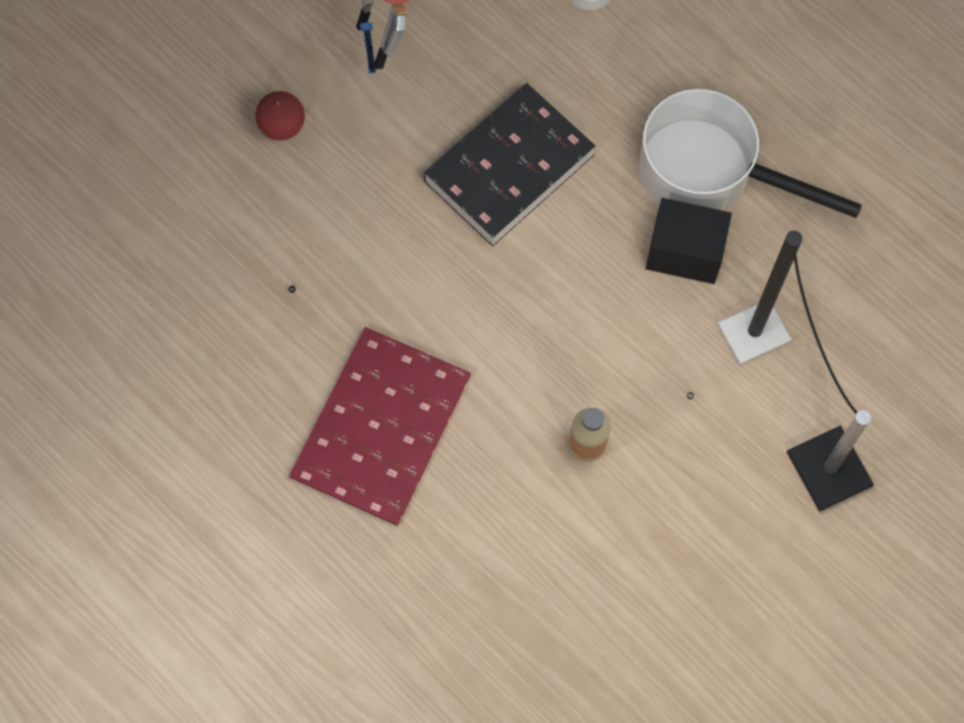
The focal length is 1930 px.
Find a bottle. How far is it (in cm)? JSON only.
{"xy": [589, 434], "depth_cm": 266.9}
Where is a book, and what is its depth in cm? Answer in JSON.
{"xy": [509, 164], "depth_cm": 287.7}
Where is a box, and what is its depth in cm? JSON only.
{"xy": [688, 241], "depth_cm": 278.3}
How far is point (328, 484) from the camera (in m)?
2.731
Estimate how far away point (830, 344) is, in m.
2.825
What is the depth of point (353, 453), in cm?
274.7
